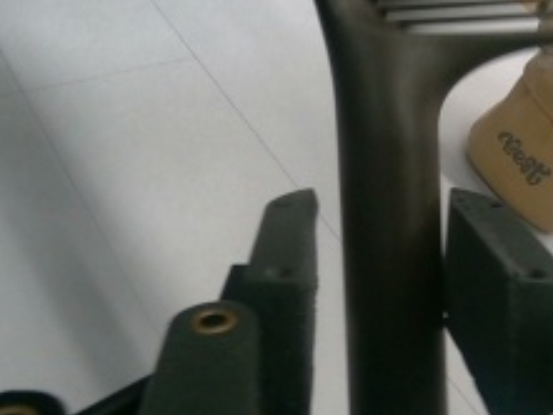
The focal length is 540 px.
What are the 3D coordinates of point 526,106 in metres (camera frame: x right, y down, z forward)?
(0.124, -0.050, 0.258)

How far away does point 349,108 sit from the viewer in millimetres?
103

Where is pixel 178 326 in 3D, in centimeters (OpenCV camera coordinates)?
(-1.3, 1.6, 7.3)

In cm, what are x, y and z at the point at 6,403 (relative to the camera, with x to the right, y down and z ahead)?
(-3.0, 2.2, 6.5)

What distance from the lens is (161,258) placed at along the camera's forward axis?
0.760 ft

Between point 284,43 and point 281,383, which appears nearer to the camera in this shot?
point 281,383

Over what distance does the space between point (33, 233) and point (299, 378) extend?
0.181m

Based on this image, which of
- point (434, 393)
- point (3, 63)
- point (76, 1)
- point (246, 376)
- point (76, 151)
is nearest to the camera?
point (246, 376)

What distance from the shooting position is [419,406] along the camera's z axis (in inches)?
3.58

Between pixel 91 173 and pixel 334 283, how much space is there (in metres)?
0.119

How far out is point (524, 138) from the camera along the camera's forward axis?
0.261 metres

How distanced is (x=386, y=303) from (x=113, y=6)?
11.63 inches

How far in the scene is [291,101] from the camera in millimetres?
310

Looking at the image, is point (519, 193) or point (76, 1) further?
point (76, 1)

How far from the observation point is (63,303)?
0.212m

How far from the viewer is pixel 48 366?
19.7 cm

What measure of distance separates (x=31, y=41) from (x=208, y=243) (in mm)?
154

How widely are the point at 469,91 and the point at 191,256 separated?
226mm

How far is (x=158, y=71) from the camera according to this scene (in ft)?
0.995

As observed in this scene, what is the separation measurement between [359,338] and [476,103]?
289mm

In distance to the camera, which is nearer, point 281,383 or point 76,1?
point 281,383

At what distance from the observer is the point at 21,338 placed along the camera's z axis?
0.201m

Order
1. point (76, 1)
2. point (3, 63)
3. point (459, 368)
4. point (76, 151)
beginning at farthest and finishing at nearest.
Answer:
point (76, 1), point (3, 63), point (76, 151), point (459, 368)
